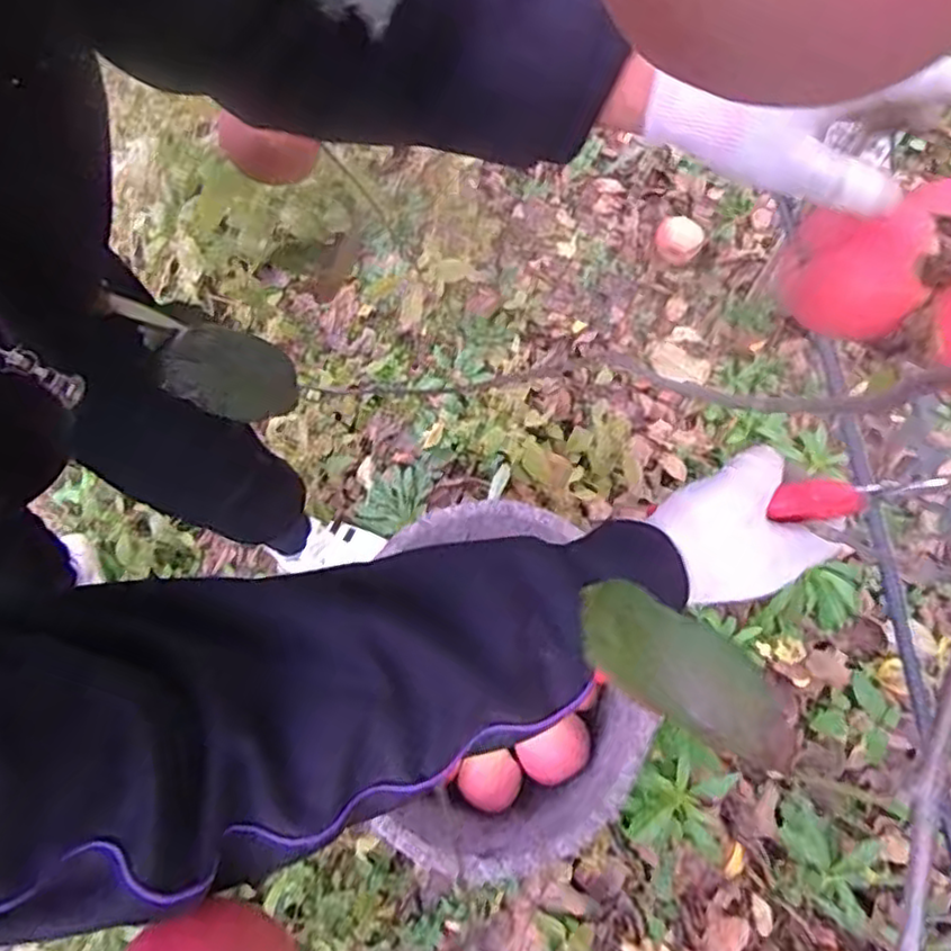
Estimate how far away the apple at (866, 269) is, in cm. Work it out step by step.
Opposite edges: (775, 287), (928, 288)
Physical size ≈ 8.8 cm
Apparent size = √((928 - 775)² + (288 - 287)²) = 153 px
Focal length ≈ 740 px
Depth = focal length × physical size / apparent size = 740 × 8.8 / 153 = 42.6 cm
